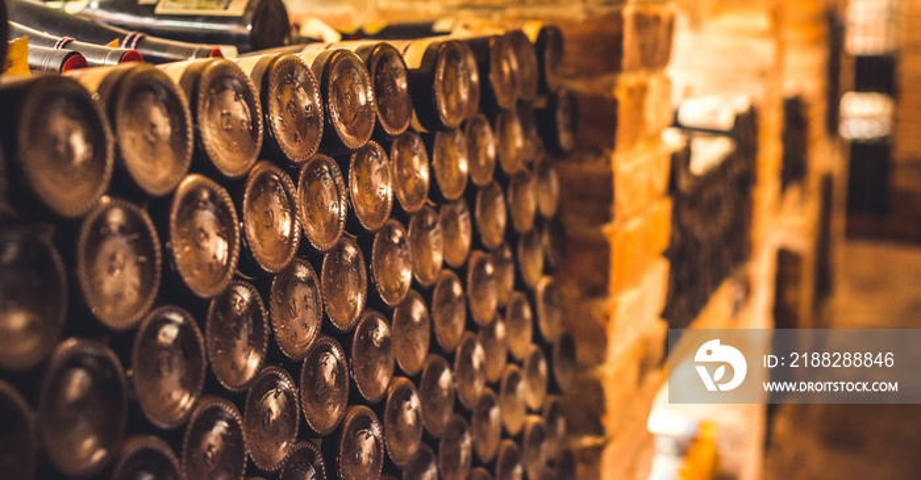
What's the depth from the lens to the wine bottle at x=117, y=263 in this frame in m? 0.656 m.
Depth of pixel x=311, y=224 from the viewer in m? 0.776 m.
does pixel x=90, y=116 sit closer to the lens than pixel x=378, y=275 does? Yes.
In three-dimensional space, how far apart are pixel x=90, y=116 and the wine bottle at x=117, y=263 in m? 0.084 m.
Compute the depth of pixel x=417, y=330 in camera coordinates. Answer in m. 0.891 m.
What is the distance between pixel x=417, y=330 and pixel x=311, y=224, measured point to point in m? 0.156 m.
